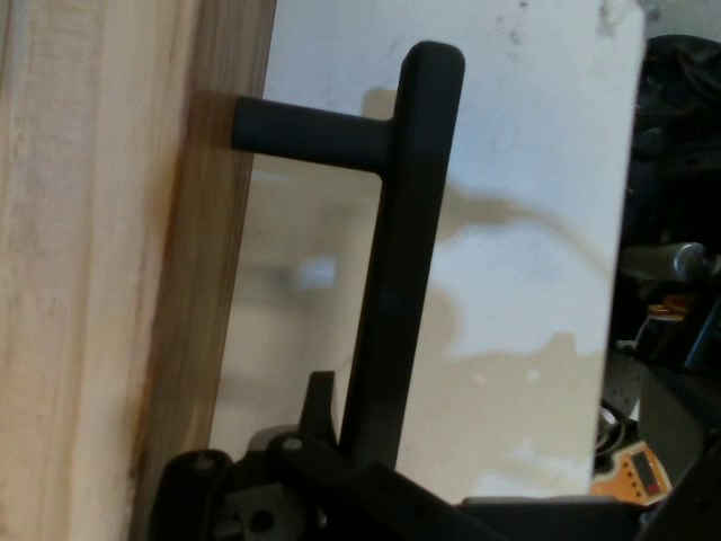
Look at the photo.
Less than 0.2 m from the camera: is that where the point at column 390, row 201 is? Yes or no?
Yes.

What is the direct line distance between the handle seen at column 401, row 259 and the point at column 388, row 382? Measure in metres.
0.032

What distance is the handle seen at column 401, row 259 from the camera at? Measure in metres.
0.171

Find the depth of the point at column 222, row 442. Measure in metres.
0.248

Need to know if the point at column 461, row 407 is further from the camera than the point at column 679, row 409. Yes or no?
Yes.

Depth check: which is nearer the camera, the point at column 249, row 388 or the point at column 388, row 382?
point at column 388, row 382

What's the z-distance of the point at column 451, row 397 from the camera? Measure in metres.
0.249

